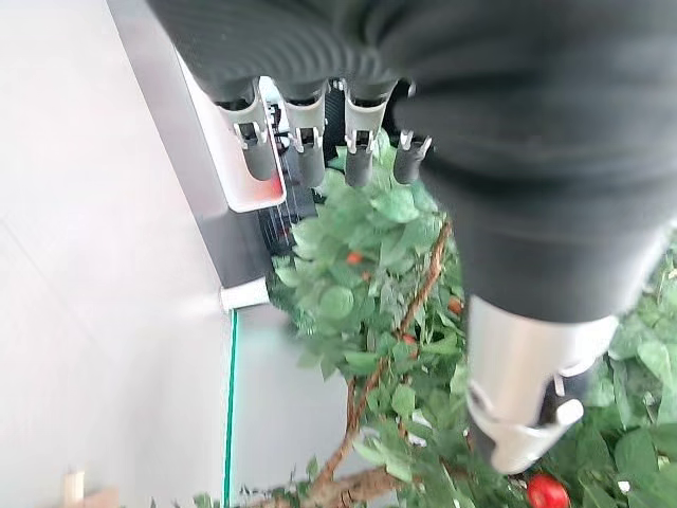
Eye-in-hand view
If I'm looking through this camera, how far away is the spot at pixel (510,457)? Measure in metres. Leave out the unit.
0.112
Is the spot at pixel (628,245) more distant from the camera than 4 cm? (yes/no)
Yes.
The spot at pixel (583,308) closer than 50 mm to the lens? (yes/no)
No.
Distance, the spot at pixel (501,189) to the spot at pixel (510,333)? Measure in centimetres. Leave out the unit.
3.9
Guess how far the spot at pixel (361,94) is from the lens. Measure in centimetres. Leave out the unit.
14.6
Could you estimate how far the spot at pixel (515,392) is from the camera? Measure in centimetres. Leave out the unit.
9.5
